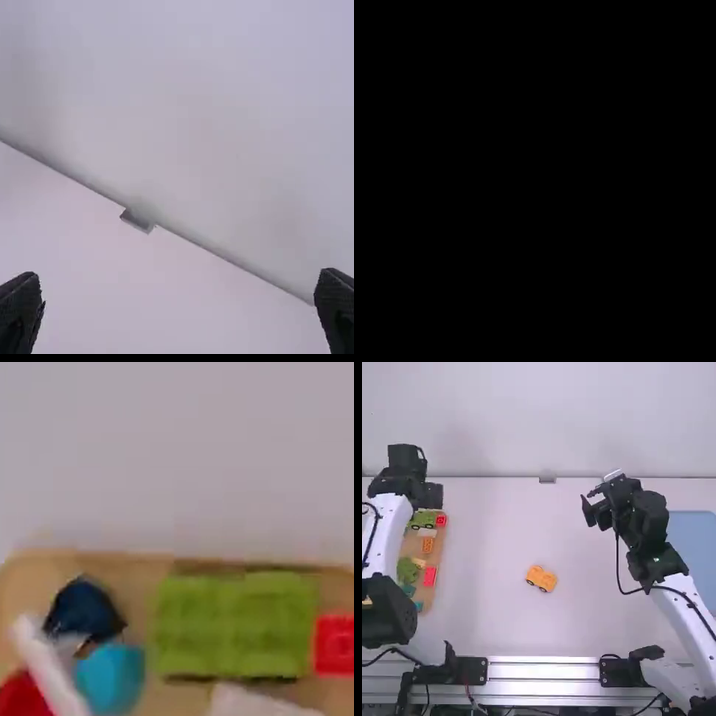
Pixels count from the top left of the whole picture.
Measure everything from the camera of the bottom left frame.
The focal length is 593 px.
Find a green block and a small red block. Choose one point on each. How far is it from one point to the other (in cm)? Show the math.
Green block: pixel (235, 624), depth ≈ 32.2 cm
Small red block: pixel (347, 644), depth ≈ 30.4 cm
Offset across the image ≈ 5.8 cm
Depth offset = 32.2 − 30.4 = 1.8 cm
Straight-line distance = √(offset across the image² + depth offset²) = √(5.8² + 1.8²) = 6.1 cm
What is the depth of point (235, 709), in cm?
32.6
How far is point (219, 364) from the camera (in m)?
0.382
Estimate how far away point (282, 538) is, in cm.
35.1
